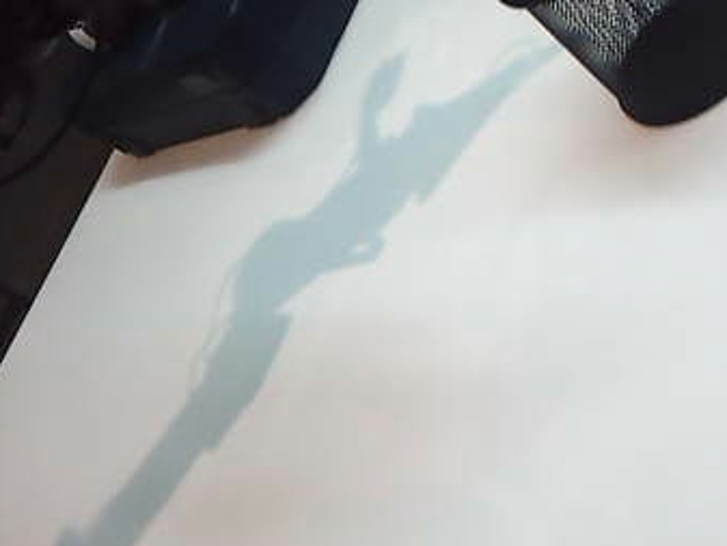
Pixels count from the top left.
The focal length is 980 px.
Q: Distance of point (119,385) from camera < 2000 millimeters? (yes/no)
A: yes
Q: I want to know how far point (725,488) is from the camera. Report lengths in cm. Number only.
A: 34.2
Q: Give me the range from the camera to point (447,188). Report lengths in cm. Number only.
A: 56.7
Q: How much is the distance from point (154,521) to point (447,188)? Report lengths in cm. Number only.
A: 28.5
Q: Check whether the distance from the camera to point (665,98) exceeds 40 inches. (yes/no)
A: no
